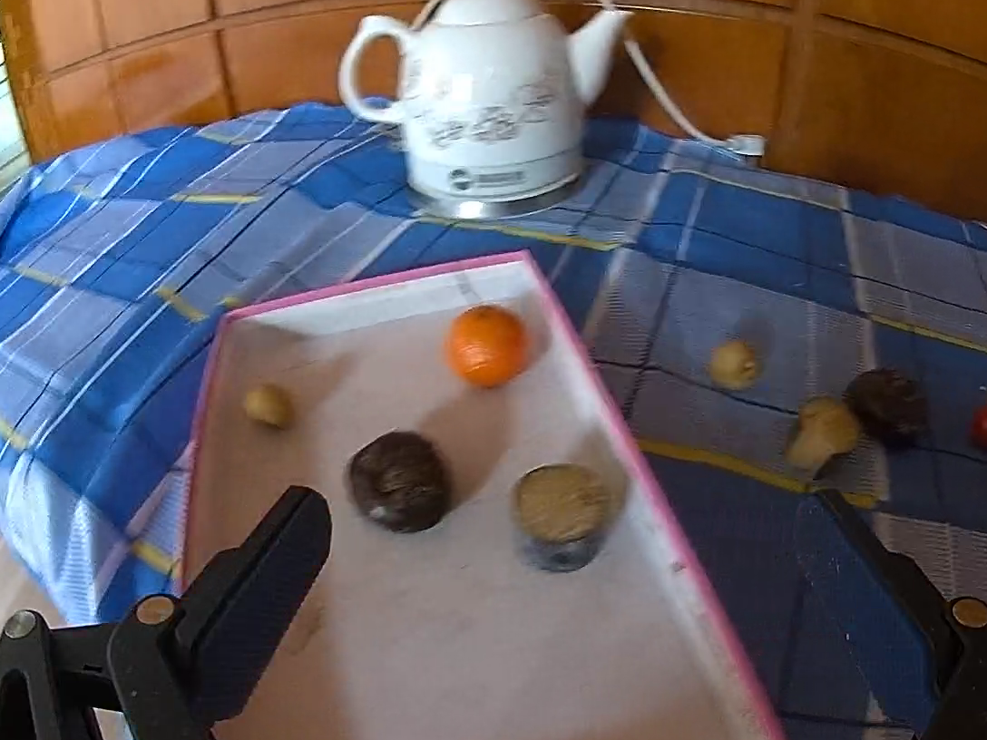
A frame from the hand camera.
Mirror the photo across its vertical centre line. From the orange seen at 487,338, which way is the small nut-like fruit seen at 735,367 now, left or right?
Left.
Would a small pan to the right move the small nut-like fruit seen at 735,367 closer to the edge of the picture?
No.
If a gradient fades the image to black at its bottom edge, which of the white kettle or the small nut-like fruit seen at 735,367 would be dimmed more?
The small nut-like fruit.
Suppose a cable pulls the white kettle and the dark wrinkled fruit seen at 396,473 toward the lens at the same speed. Does the white kettle arrive first?
No.
